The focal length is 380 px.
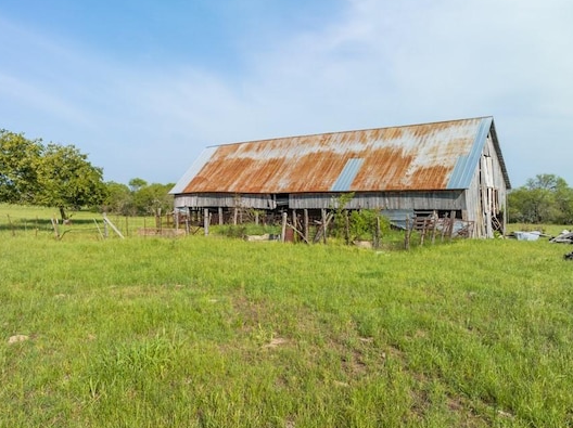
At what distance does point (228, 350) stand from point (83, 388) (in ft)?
5.66

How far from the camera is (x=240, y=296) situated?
24.8 feet

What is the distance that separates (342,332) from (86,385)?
3336mm

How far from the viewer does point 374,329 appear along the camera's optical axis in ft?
18.0

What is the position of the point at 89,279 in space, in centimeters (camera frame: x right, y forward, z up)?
(-466, 894, -154)

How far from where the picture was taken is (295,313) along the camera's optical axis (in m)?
6.39

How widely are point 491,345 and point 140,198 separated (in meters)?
56.3

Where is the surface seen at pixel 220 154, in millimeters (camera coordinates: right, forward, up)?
(-5375, 31330, 4853)

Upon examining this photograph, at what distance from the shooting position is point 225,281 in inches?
341

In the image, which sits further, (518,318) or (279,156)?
(279,156)

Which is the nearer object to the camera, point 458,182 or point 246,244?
point 246,244

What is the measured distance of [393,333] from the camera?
5.38 m

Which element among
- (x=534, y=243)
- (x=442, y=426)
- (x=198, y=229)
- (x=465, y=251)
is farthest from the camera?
(x=198, y=229)

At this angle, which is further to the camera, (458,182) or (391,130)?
(391,130)

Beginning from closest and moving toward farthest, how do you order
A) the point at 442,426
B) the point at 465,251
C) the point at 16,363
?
the point at 442,426 → the point at 16,363 → the point at 465,251

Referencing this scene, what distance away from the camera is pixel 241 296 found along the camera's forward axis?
24.8 ft

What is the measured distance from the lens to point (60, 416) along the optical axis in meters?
3.48

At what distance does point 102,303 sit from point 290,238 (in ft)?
41.1

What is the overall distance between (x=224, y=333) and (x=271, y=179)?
20.7 metres

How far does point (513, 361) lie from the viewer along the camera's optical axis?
452 cm

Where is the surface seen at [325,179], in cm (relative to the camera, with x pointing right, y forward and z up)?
(236, 2375, 213)

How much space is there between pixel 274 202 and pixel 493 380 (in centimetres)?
2130

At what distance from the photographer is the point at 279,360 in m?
4.69
